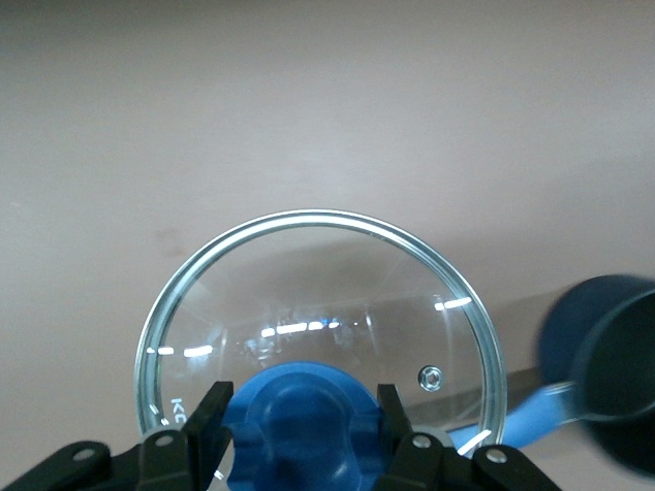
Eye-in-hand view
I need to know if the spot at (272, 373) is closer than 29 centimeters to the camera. yes
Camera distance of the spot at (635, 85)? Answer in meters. 0.378 meters
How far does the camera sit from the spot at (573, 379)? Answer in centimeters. 33.8 centimeters
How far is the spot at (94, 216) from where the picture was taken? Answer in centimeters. 40.7 centimeters
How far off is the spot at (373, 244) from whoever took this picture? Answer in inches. 13.7 inches
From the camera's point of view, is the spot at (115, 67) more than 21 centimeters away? yes
